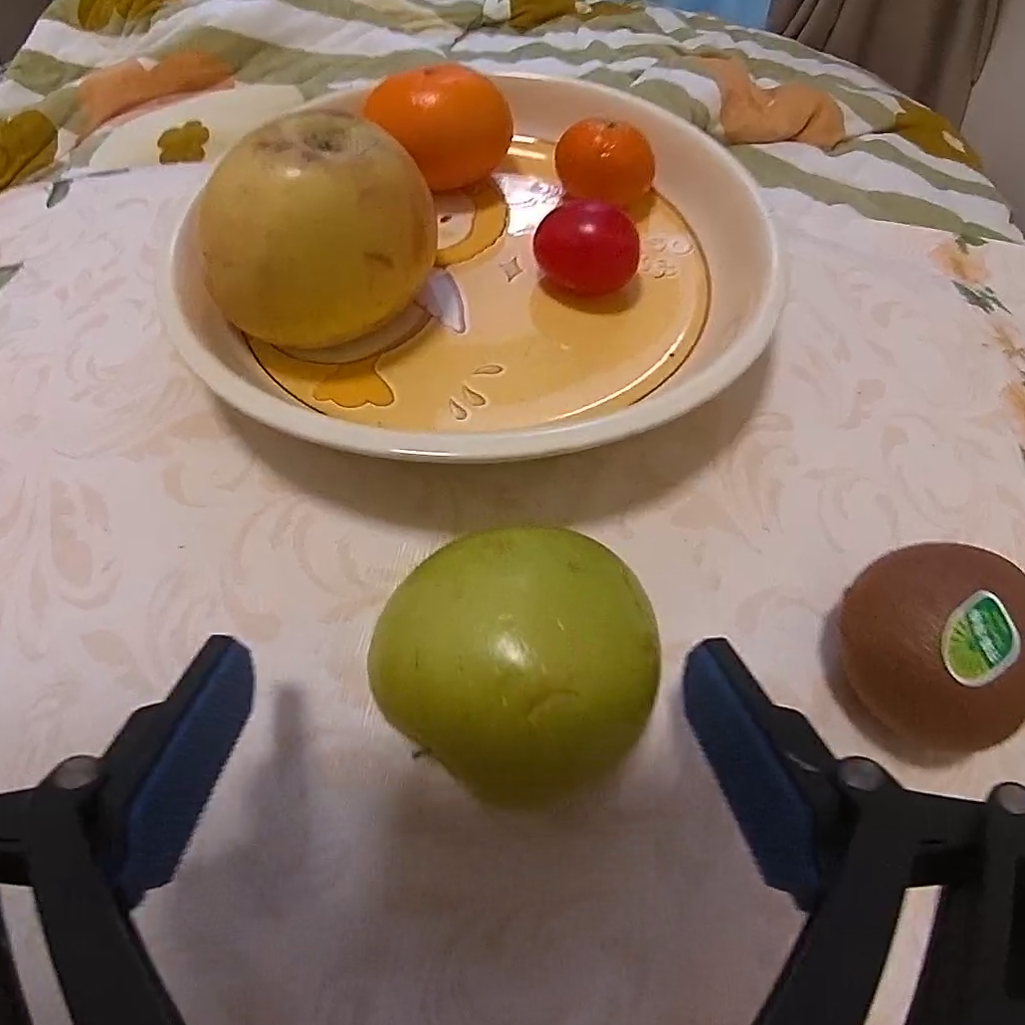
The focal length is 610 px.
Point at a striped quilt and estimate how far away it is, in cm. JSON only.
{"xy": [266, 34], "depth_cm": 63.8}
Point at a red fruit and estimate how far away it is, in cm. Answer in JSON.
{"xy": [586, 248], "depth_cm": 16.9}
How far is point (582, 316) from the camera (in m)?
0.184
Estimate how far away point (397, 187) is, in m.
0.145
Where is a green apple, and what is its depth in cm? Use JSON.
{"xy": [514, 661], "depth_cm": 9.3}
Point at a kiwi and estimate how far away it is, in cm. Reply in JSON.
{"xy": [942, 661], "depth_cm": 9.8}
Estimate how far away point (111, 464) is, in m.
0.170
